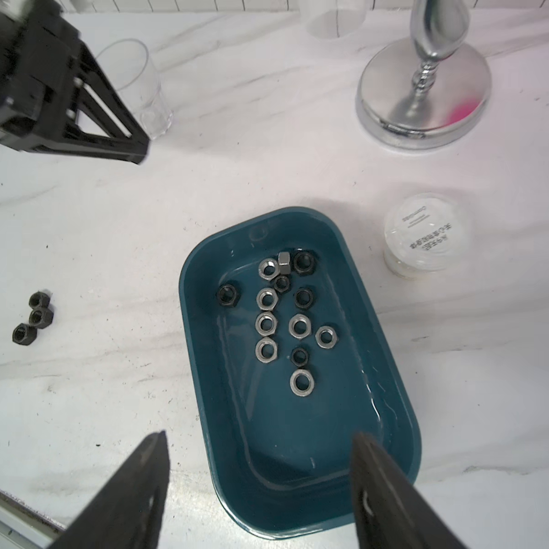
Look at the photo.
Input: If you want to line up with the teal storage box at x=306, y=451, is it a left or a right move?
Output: right
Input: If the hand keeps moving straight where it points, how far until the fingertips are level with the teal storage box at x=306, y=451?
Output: approximately 12.8 centimetres
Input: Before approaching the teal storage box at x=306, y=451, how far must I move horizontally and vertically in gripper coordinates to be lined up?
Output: right 4.1 centimetres, then down 18.1 centimetres
